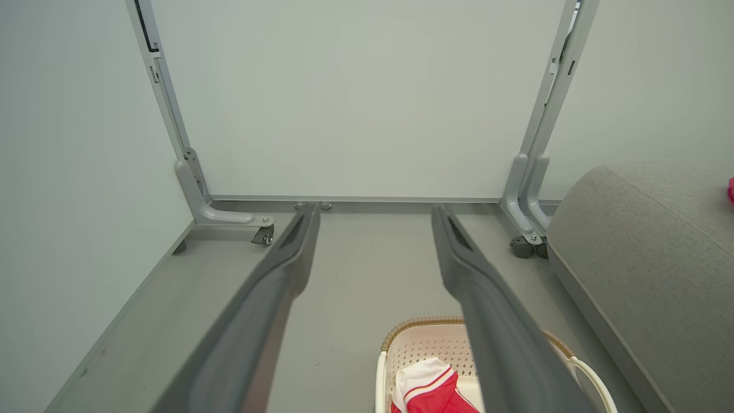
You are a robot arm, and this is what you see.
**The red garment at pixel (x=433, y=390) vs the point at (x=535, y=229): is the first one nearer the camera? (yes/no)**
yes

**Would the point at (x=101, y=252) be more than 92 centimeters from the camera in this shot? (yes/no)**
no

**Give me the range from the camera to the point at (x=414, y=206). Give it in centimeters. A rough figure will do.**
around 104 centimeters

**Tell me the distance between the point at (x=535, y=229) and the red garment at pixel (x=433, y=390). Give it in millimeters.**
around 582 millimeters

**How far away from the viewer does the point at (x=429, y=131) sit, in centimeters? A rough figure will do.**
around 82 centimeters

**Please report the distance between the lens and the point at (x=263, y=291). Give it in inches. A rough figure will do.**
around 3 inches

